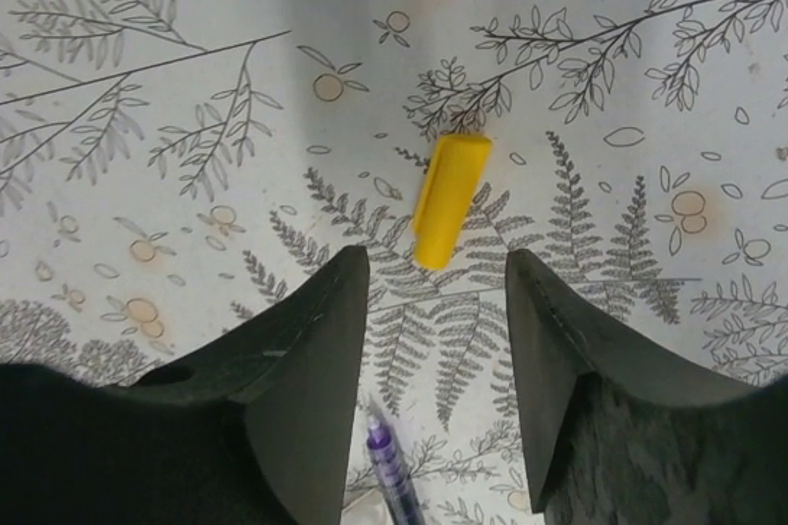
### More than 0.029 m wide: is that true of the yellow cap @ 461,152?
No.

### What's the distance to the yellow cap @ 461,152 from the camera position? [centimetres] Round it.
17 cm.

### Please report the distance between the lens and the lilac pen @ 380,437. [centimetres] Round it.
21 cm.

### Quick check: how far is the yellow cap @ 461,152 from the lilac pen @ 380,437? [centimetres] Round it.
11 cm.

